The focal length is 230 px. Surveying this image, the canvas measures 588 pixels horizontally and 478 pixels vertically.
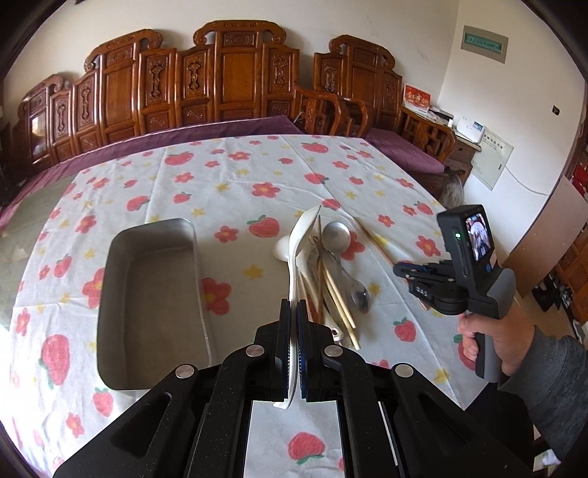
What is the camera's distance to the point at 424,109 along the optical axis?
4.286 ft

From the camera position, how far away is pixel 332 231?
0.327m

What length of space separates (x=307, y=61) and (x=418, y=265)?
1374mm

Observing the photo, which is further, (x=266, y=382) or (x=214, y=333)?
(x=214, y=333)

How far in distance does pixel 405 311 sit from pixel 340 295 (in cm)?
10.0

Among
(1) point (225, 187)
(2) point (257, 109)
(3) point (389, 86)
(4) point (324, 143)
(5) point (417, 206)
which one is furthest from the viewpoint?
(3) point (389, 86)

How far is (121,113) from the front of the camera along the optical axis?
80.2 centimetres

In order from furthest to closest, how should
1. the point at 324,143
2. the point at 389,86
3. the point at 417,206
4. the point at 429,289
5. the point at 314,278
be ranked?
the point at 389,86 → the point at 324,143 → the point at 417,206 → the point at 314,278 → the point at 429,289

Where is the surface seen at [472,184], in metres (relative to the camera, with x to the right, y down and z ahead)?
(1.458, -0.538, 1.364)

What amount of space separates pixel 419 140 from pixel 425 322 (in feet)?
4.591

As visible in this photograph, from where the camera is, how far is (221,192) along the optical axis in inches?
15.90

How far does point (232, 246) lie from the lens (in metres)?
0.317

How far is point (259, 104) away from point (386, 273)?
1188 millimetres

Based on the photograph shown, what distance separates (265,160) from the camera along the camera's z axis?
51.4 cm

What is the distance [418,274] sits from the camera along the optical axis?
0.848 ft

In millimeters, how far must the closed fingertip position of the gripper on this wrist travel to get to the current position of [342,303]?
148

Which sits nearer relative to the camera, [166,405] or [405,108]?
[166,405]

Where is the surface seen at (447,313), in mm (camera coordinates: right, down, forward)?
(156, 65, 184)

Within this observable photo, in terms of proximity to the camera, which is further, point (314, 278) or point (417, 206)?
point (417, 206)

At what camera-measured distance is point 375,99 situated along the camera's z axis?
1222mm

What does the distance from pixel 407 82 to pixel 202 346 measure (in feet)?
6.447

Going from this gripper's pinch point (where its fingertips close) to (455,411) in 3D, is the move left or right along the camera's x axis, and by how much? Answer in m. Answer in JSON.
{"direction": "right", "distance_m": 0.049}

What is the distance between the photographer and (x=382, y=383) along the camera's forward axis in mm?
68

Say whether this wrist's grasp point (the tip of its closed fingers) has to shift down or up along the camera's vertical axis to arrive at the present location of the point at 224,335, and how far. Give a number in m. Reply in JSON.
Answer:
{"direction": "down", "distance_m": 0.059}

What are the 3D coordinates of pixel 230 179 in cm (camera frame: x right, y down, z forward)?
(-13.0, -14.7, 43.9)

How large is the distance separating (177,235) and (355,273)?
255 millimetres

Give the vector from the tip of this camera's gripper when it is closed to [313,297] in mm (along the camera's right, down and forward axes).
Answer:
(24, 23, 143)
